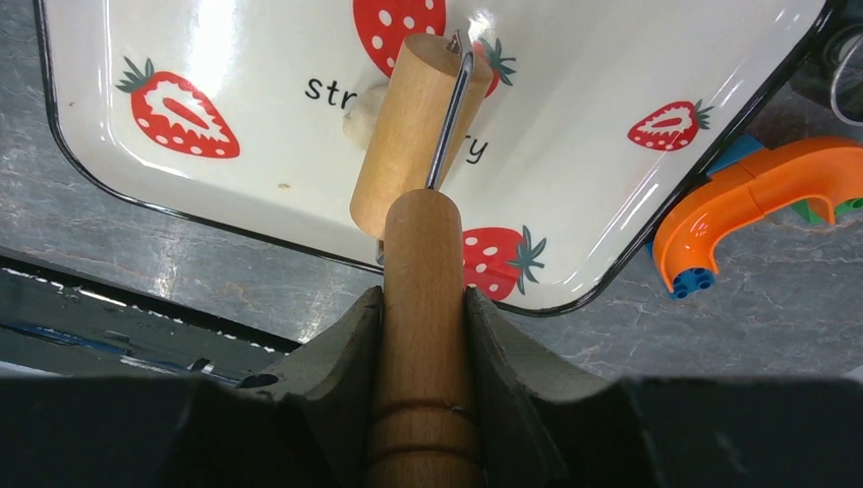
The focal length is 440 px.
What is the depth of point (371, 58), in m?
0.231
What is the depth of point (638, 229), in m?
0.301
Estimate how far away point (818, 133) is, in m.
0.265
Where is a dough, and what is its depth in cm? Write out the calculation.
Pixel: (363, 115)
Opposite edges: (351, 141), (369, 88)
Apparent span = √((369 − 351)² + (141 − 88)²) = 56 px
Actual span ≈ 3.1 cm
Depth = focal length × actual span / apparent span = 440 × 3.1 / 56 = 24.4 cm
